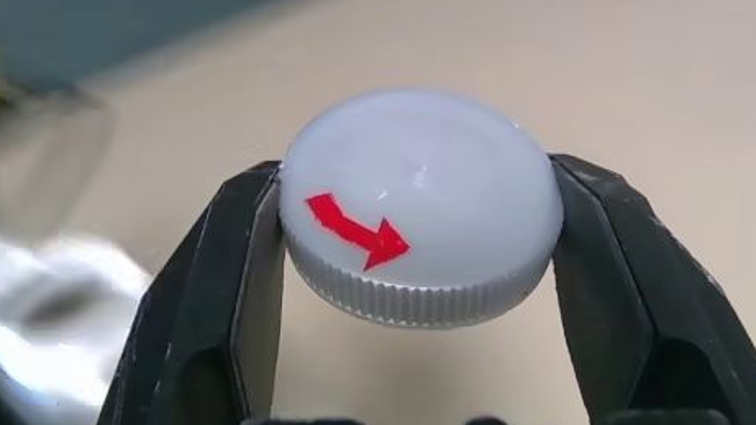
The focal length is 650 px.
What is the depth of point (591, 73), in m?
0.601
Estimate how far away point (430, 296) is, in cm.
10.5
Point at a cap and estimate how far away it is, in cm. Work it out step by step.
Pixel: (420, 205)
Endpoints: (279, 210), (563, 210)
Size in the image = 563 − 279 = 284 px
True size ≈ 5.2 cm
Distance = focal length × true size / size in the image = 650 × 5.2 / 284 = 11.9 cm
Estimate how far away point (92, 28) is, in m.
1.321
